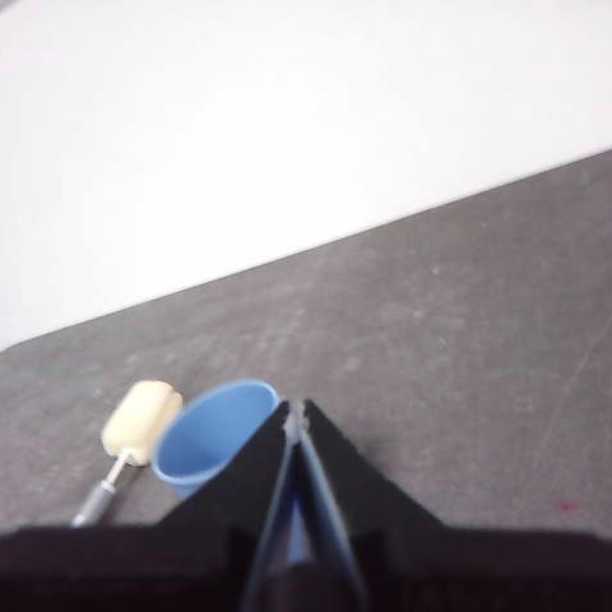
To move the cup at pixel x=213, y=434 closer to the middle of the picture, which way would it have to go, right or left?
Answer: right
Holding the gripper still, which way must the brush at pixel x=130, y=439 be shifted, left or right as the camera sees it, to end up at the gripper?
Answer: right
